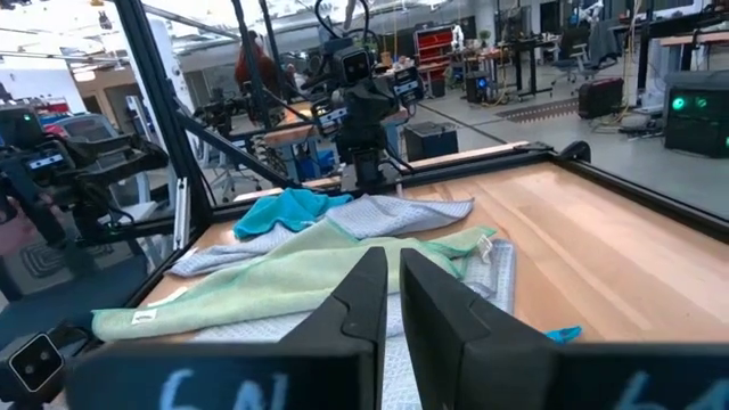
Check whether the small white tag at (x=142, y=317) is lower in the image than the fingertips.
yes

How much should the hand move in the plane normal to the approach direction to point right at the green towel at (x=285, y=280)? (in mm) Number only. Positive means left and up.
(+115, -206)

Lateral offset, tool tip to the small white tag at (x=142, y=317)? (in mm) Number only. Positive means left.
+279

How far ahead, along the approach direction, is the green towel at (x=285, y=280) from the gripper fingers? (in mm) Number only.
316

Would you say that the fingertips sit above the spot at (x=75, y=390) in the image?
yes

